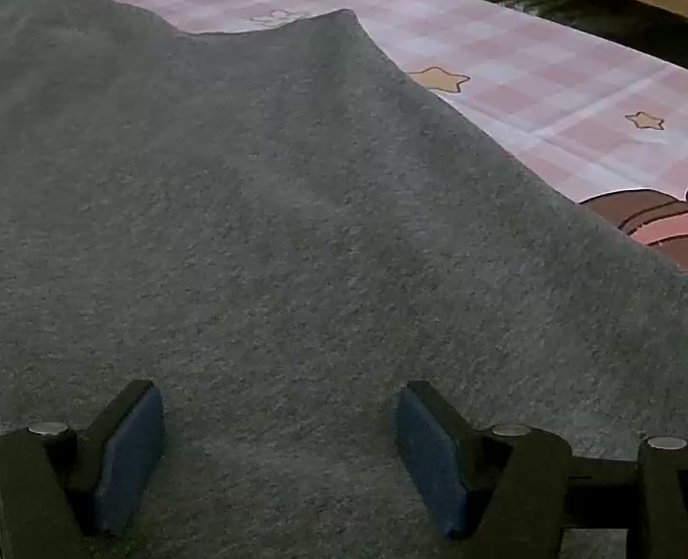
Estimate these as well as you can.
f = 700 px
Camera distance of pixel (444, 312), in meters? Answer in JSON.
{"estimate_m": 0.17}

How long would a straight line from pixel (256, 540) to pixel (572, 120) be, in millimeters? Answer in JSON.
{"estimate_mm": 263}

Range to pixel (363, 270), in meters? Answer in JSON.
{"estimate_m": 0.19}

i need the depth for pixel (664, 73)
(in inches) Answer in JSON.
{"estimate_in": 15}

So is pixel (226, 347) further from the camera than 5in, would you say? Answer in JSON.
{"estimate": true}

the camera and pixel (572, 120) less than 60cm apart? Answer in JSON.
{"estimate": true}

